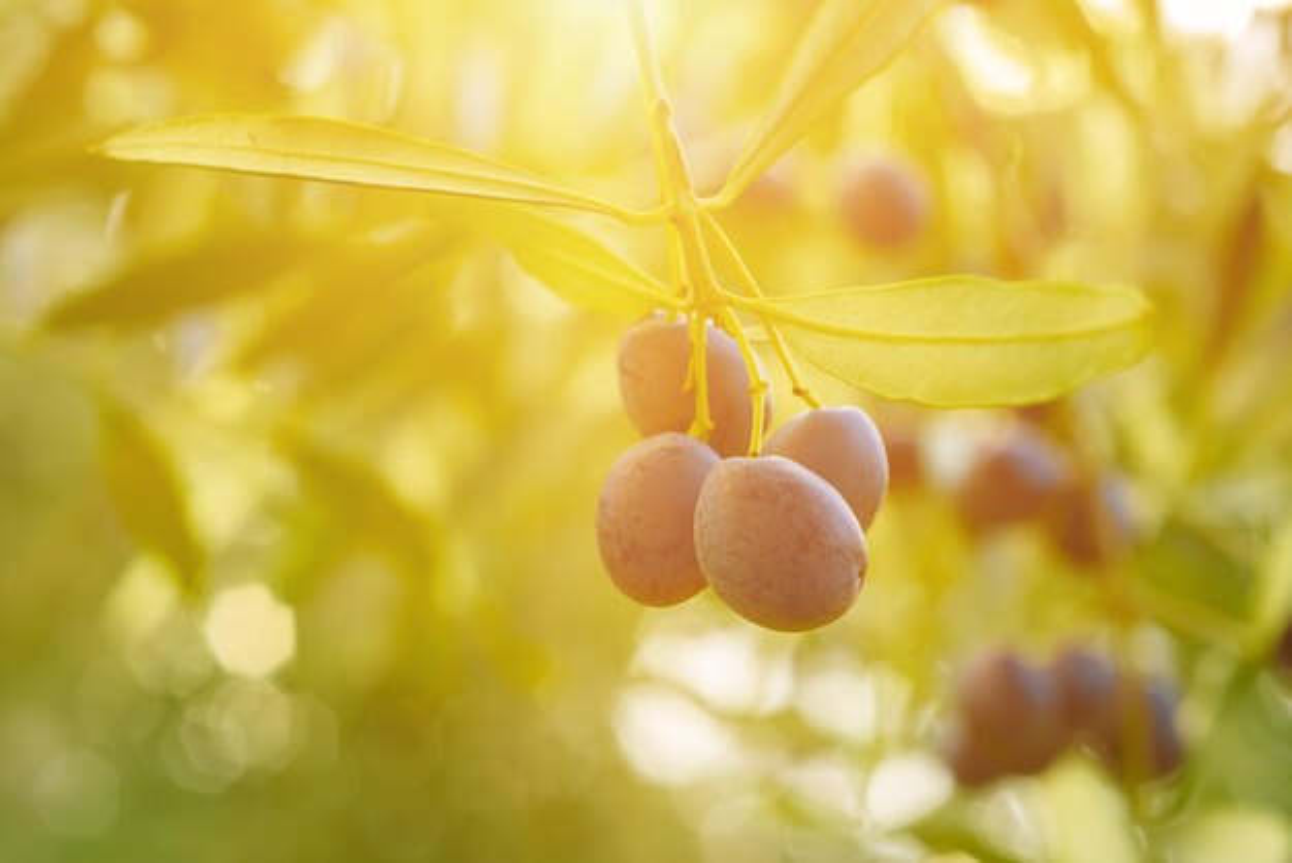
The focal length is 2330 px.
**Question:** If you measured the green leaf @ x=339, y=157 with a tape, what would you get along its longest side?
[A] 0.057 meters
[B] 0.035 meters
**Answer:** [A] 0.057 meters

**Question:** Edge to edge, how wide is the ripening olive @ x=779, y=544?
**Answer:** 0.017 meters

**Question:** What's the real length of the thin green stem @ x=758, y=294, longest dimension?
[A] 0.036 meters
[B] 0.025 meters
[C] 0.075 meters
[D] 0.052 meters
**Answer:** [B] 0.025 meters

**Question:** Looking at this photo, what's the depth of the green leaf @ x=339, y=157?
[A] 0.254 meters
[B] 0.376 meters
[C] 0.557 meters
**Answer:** [A] 0.254 meters

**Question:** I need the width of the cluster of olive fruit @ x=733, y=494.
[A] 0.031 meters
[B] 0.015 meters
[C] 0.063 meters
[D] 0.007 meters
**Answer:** [A] 0.031 meters

